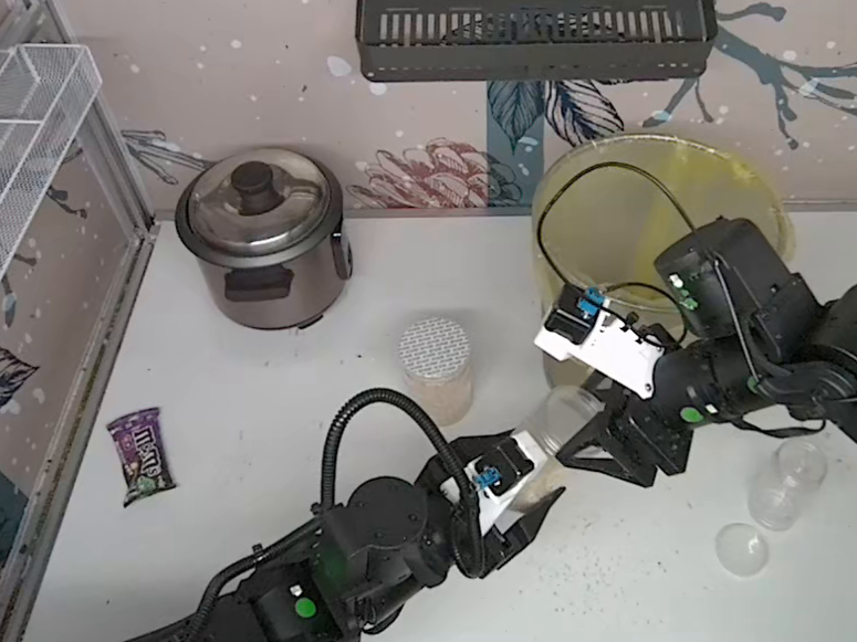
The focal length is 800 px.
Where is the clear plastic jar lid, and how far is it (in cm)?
(739, 547), 90.8 cm
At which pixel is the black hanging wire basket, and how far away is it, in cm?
(484, 20), 108.0 cm
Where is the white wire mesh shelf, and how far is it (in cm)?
(40, 90), 94.7 cm
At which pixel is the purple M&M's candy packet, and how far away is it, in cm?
(145, 471), 94.7 cm
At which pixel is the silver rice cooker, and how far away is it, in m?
(262, 225), 0.987 m
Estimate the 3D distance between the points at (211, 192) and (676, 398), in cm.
68.5
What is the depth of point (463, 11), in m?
0.96
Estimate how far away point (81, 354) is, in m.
1.14
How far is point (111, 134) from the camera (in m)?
1.15
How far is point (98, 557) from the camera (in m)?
0.91
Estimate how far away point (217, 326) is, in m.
1.10
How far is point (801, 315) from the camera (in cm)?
50.7
